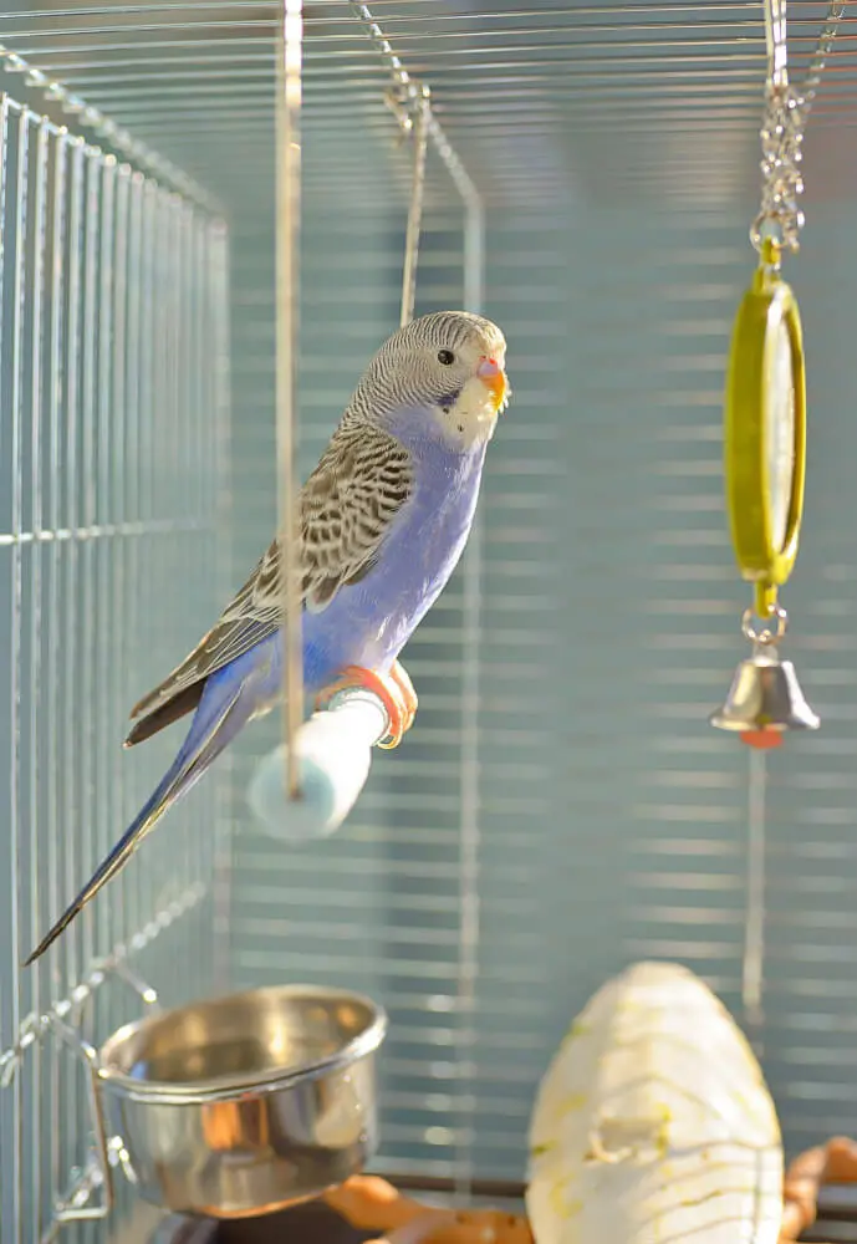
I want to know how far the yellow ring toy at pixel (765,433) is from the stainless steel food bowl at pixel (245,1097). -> Around 22.0 cm.
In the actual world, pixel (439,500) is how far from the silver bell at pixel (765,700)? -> Around 9.2 cm.
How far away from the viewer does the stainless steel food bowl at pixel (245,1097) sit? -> Around 54.1 cm.
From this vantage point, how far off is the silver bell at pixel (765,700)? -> Around 47.8 cm.
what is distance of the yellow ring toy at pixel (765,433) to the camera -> Around 45.6 cm.
